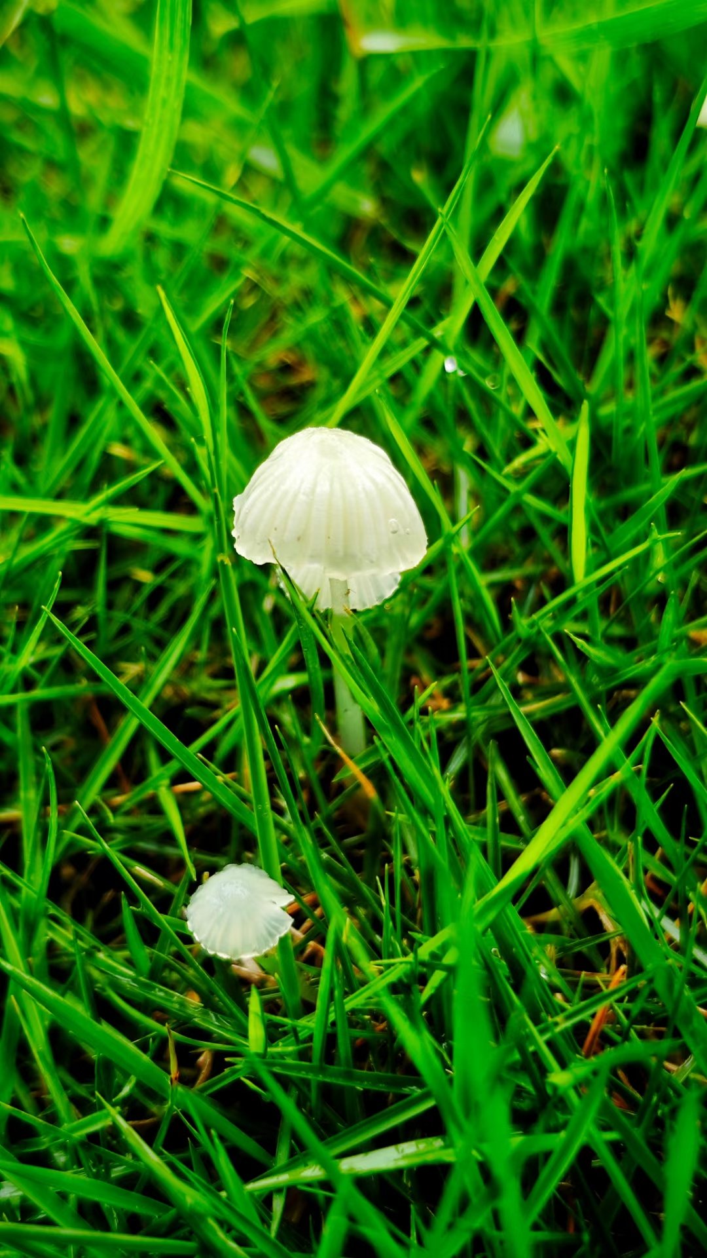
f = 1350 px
Width of the white mushroom at pixel column 331, row 531 greater than 3.8 centimeters? no
